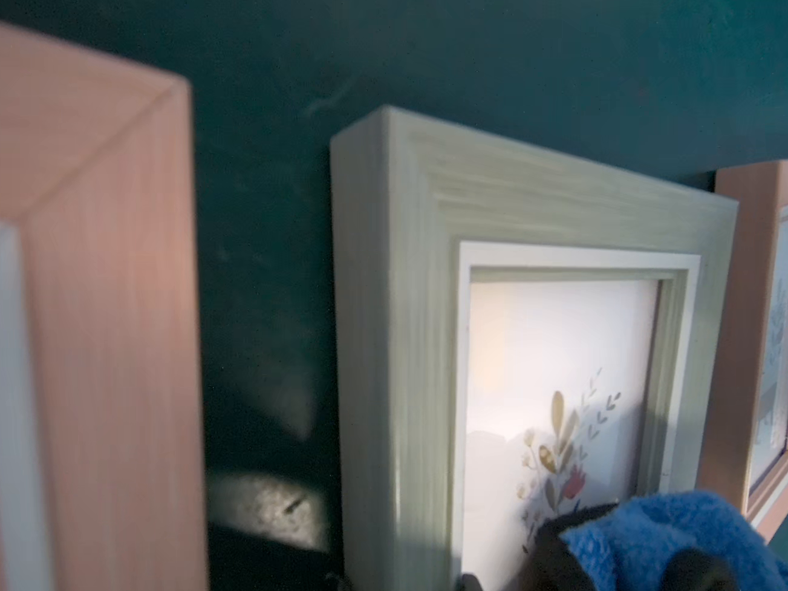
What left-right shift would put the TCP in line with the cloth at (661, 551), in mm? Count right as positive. 67
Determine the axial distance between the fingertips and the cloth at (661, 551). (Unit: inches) 0.3
